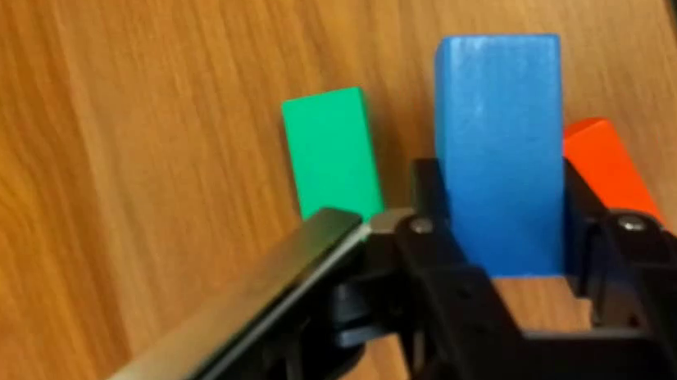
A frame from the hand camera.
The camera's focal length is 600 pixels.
**If air were blown at the blue block at x=497, y=71 from the photo's middle outward, which way would the blue block at x=497, y=71 be pushed, right or left?**
right

**Which is nearer to bumping into the bottom border of the picture: the orange block at x=596, y=153 or the blue block at x=497, y=71?**
the orange block

**In a Cartesian frame with y pointing up over the image, would subtracting the y of the blue block at x=497, y=71 from the y of the orange block at x=596, y=153 give a negative or positive number?**
negative

